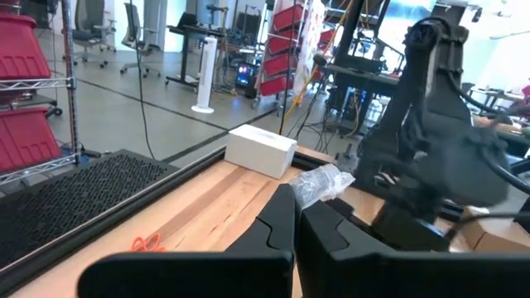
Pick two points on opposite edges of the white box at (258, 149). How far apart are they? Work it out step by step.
Actual size: about 10.8 cm
Endpoints: (252, 169), (265, 131)
Size in the image = sqrt((265 - 252)^2 + (169 - 131)^2) = 40 px
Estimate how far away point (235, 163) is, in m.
0.69
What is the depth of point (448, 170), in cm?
26.9
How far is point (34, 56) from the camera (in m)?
0.94
